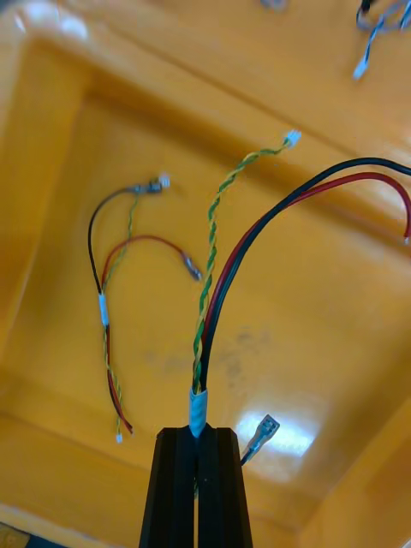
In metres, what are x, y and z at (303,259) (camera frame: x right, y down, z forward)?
(0.071, -0.009, 0.229)

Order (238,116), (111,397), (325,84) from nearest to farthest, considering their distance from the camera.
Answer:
(238,116) < (325,84) < (111,397)

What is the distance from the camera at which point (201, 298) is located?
22.2 centimetres

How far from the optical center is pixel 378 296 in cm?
23.4

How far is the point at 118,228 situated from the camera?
0.749 ft

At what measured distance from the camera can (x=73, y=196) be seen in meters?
0.22

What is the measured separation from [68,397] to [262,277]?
183 mm

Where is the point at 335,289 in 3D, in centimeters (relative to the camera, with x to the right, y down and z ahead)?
(9.5, 1.1, 23.4)

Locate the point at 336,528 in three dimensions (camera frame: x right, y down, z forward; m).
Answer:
(0.113, 0.209, 0.273)

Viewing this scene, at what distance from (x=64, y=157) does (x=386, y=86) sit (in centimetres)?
20.0

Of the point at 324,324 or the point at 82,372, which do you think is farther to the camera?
the point at 82,372

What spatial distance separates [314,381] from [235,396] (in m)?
0.06

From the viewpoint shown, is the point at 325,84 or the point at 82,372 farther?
the point at 82,372

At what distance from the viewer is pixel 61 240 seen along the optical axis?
0.767 ft

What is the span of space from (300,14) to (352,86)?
0.161ft

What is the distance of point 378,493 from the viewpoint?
25.3 cm

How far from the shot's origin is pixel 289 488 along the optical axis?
0.957ft

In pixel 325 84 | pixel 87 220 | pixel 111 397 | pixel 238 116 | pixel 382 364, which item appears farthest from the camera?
pixel 111 397

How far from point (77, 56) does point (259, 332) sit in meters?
0.20

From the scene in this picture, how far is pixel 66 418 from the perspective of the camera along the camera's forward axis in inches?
11.05

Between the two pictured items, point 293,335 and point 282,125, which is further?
point 293,335

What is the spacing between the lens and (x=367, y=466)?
26.9 cm

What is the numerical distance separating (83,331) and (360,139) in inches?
9.03
